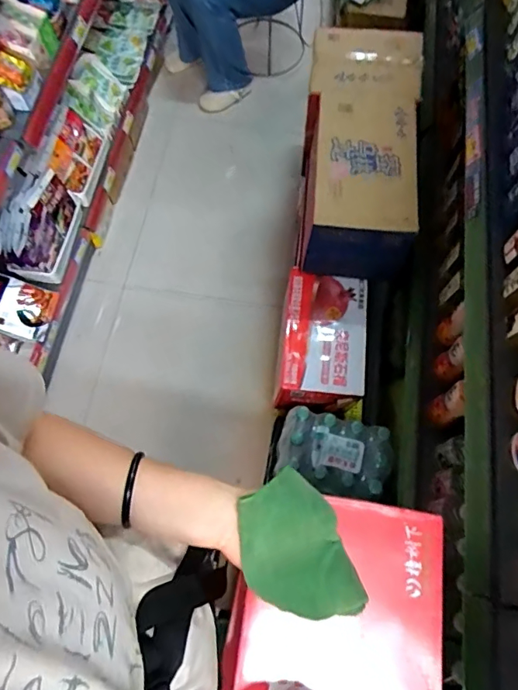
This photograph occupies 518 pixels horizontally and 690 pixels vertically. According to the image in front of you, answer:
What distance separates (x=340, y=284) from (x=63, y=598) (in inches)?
41.03

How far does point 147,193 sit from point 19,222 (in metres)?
0.563

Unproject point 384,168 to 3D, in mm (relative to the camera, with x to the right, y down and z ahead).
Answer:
(278, -392, 1052)

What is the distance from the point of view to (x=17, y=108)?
1.200 m

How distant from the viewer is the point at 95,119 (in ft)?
5.072

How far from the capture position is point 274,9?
1816mm

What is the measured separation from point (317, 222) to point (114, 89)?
1106 mm

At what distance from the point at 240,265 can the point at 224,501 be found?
143.1 cm

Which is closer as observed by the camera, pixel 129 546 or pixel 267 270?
pixel 129 546

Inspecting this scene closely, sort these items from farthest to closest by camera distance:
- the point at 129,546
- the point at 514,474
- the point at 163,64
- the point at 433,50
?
the point at 163,64 > the point at 433,50 > the point at 514,474 > the point at 129,546

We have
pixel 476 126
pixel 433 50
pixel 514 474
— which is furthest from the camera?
pixel 433 50

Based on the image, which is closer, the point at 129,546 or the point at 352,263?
the point at 129,546

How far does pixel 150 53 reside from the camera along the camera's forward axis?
1779mm

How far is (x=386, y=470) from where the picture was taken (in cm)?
103.8

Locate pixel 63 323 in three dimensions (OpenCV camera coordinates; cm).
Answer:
(-61.1, -6.7, 147.9)

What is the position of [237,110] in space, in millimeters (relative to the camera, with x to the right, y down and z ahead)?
(-85, -935, 1889)

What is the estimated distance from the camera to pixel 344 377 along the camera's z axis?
1126 millimetres

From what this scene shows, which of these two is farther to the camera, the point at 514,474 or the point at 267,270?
the point at 267,270

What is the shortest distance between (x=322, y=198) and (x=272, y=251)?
77.8 cm

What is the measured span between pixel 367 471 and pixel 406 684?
1.774ft

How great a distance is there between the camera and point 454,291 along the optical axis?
1086mm

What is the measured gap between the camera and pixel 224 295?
68.68 inches

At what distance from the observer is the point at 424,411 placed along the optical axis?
3.452 feet
